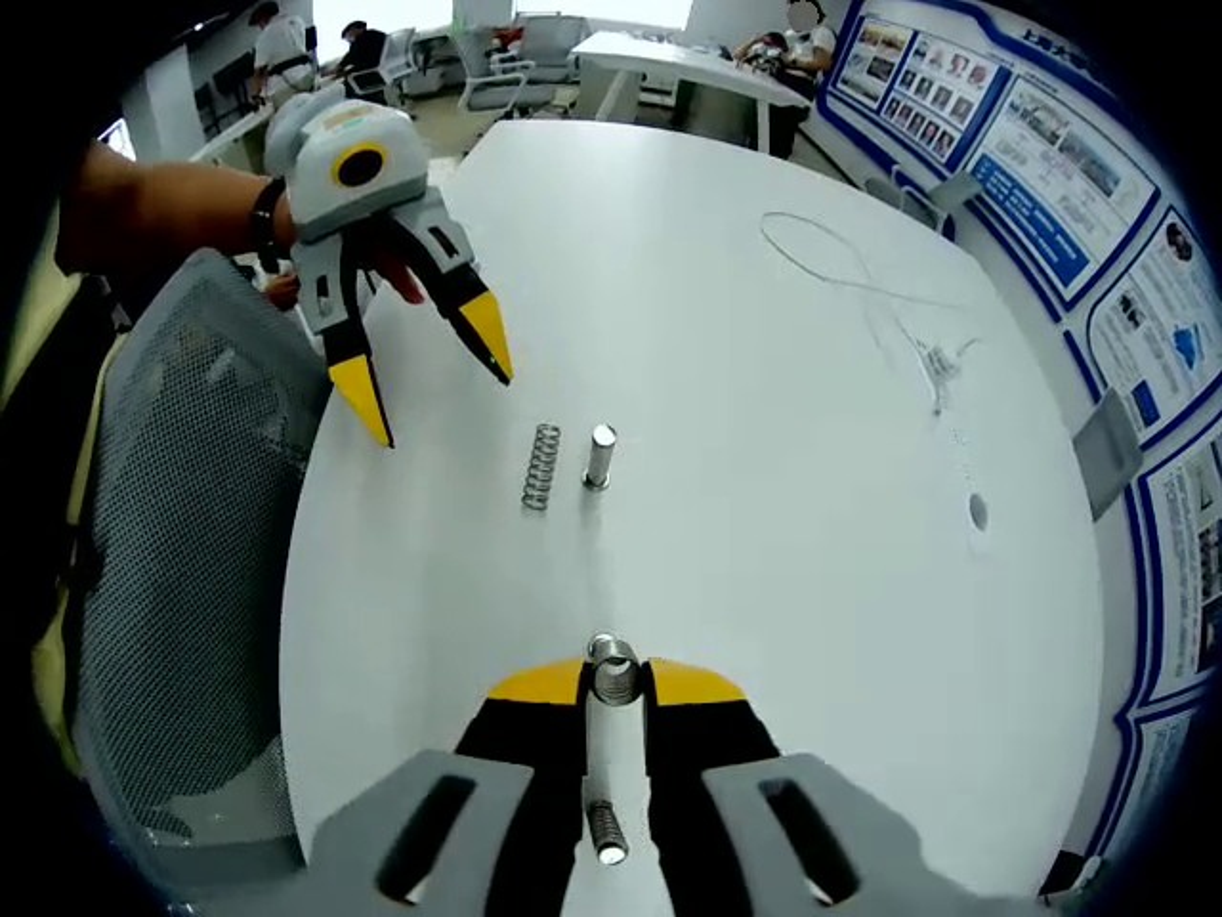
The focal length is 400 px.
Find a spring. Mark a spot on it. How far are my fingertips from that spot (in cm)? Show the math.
Where the fingertips would meet: at (630, 658), depth: about 12.5 cm
Spring: at (537, 491), depth: about 23.8 cm
Forward = object depth - fingertip depth = 23.8 - 12.5 = 11.3 cm
Right of the fingertips: about -5.2 cm
Down from the fingertips: about -5.1 cm
Total distance = sqrt(forward^2 + right^2 + down^2) = sqrt(11.3^2 + (-5.2)^2 + (-5.1)^2) = 13.4 cm
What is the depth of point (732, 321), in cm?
32.5
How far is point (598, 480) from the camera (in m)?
0.24
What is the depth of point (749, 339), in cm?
32.0
